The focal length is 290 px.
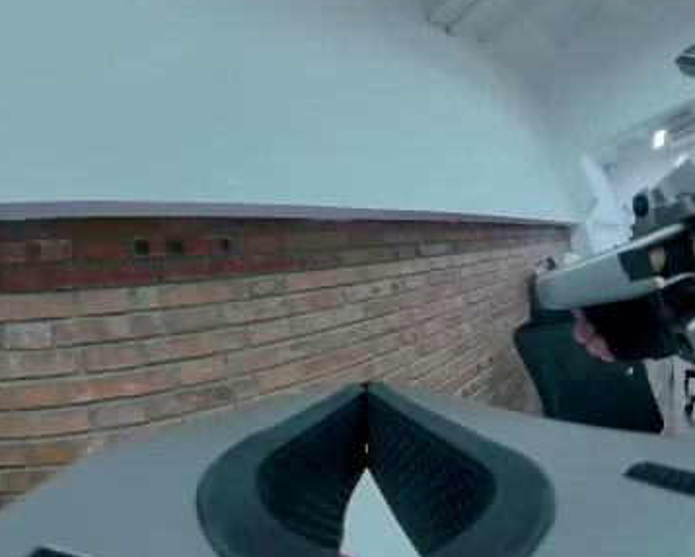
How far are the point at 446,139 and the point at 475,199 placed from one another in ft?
0.935

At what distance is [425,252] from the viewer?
3.538 ft

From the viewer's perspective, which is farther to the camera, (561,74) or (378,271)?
(561,74)

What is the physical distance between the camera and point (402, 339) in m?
0.935

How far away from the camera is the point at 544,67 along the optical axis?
211.4cm

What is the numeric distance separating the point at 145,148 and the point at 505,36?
9.206ft

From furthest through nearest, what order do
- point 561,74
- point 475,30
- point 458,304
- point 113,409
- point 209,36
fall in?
1. point 561,74
2. point 475,30
3. point 458,304
4. point 209,36
5. point 113,409

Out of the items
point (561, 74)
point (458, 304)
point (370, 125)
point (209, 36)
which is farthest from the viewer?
point (561, 74)

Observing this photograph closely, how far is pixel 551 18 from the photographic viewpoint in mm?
1589

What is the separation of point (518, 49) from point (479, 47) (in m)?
0.637

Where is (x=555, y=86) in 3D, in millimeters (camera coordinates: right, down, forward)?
(2031, -1852, 2106)

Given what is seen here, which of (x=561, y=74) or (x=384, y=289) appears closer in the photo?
(x=384, y=289)

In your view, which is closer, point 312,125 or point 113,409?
point 113,409

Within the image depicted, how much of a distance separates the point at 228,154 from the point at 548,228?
2293 millimetres

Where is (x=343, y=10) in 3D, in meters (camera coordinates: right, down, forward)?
(-0.032, -1.084, 0.914)

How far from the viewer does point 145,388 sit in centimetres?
53.3

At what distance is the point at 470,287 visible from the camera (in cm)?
119.9

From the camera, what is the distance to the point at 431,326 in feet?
3.349

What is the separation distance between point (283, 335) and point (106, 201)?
0.485m

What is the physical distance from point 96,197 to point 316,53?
0.764 metres

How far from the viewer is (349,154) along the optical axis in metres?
0.779

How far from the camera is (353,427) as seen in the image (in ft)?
0.334

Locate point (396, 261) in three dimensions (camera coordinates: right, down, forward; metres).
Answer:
(0.165, -0.056, 0.984)
